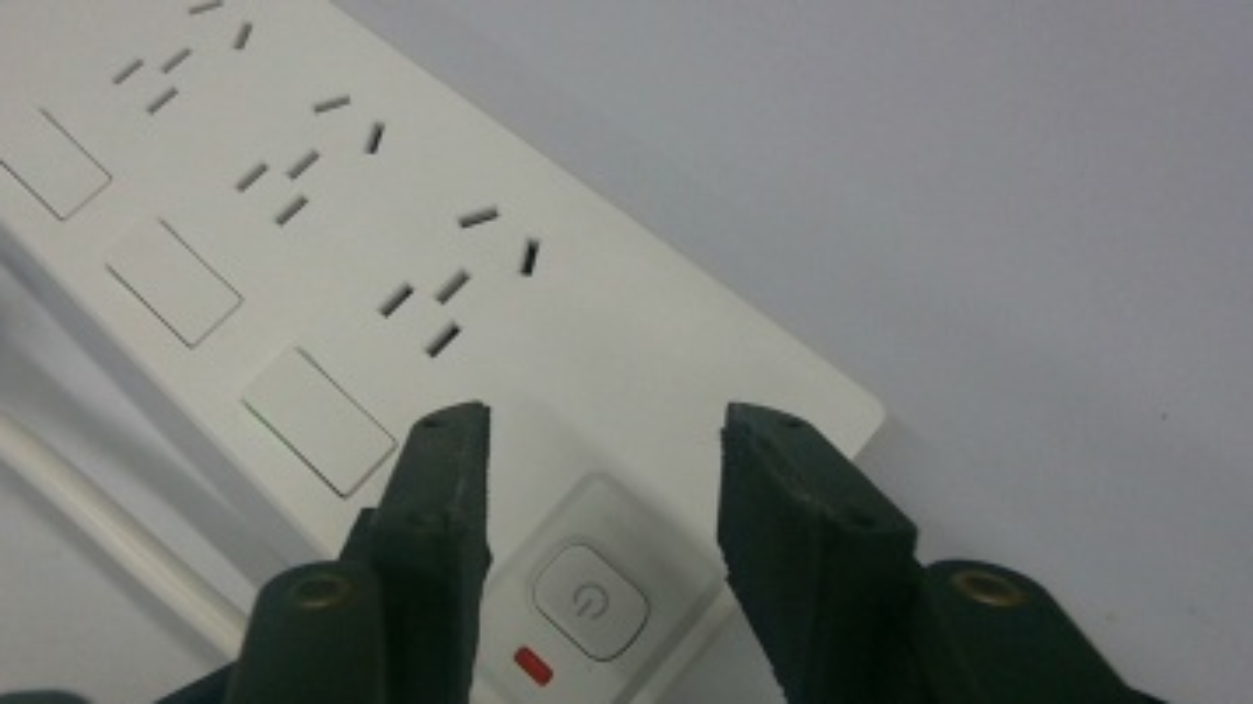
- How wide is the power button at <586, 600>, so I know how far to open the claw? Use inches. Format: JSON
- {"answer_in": 0.7}
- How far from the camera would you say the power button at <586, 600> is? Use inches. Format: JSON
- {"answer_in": 4.8}
